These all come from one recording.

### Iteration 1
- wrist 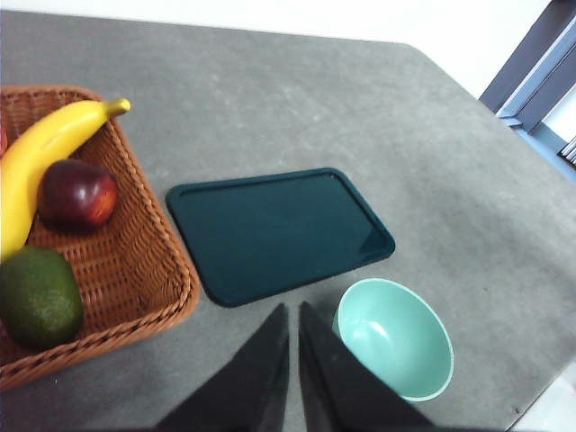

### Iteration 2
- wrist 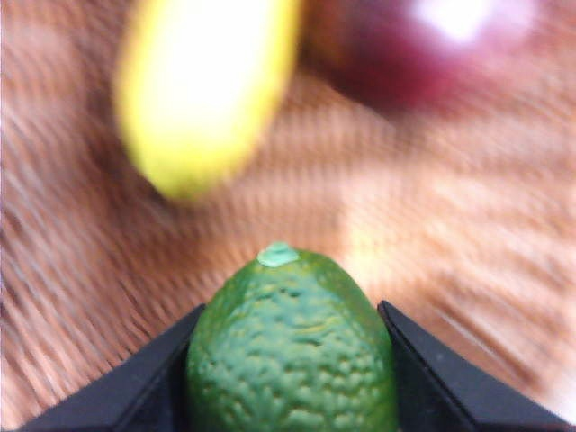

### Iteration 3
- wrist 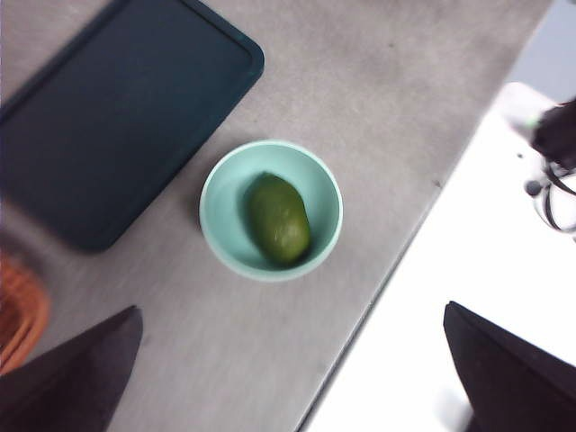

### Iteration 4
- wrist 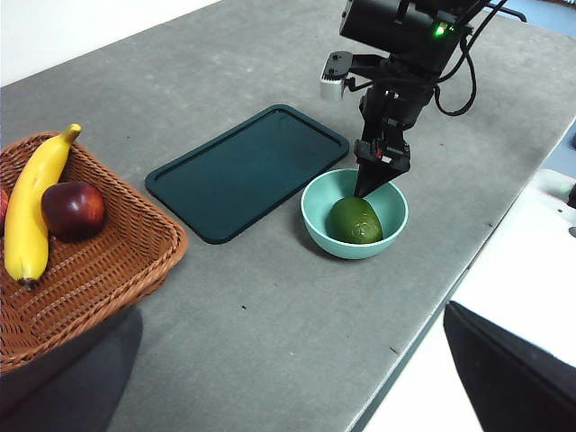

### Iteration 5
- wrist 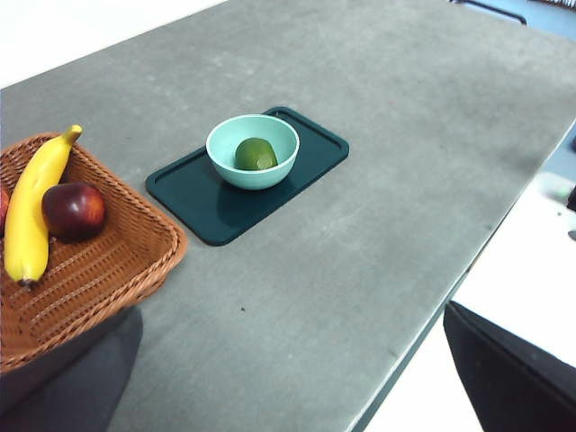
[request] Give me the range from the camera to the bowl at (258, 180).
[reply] About 51.7 cm.
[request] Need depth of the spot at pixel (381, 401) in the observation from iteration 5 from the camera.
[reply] About 37.8 cm.
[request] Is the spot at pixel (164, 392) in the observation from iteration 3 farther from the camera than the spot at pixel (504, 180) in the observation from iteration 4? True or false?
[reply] False.
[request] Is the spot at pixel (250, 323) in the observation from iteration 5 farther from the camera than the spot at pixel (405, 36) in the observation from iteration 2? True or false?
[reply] True.
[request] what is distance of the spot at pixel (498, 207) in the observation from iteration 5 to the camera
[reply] About 54.0 cm.
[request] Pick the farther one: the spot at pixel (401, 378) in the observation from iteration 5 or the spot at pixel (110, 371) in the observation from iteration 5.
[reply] The spot at pixel (401, 378) in the observation from iteration 5.
